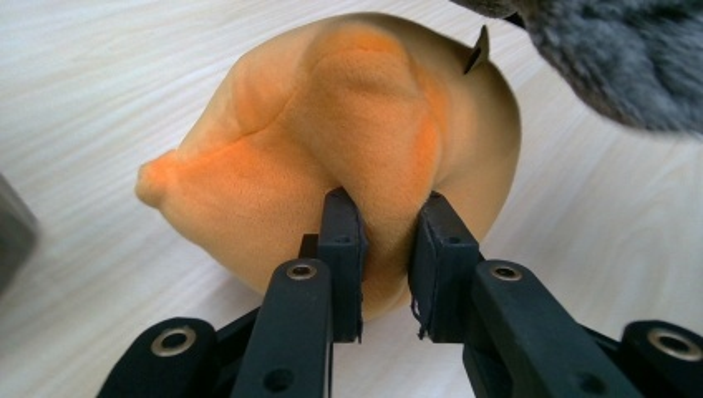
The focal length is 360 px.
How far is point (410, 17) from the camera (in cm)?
35.5
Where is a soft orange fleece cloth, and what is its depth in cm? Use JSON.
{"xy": [349, 141], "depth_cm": 9.2}
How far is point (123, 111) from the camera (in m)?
0.236
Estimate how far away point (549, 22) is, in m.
0.094
